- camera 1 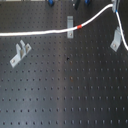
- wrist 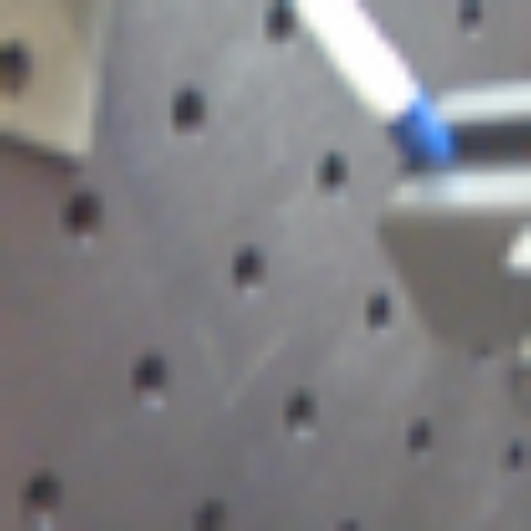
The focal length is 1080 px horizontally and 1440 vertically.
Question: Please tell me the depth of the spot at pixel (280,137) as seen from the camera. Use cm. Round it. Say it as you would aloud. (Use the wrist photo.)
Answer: Nineteen centimetres

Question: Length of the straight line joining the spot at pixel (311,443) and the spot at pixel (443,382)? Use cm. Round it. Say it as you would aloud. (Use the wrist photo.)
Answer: Four centimetres

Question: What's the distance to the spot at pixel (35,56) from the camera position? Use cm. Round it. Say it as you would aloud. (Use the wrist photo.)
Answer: Fifteen centimetres

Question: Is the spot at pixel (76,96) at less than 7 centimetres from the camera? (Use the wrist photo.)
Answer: Nope

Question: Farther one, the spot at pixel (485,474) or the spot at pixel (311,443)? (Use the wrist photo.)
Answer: The spot at pixel (485,474)

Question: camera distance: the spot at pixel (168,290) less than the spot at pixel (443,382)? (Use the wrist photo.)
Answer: Yep

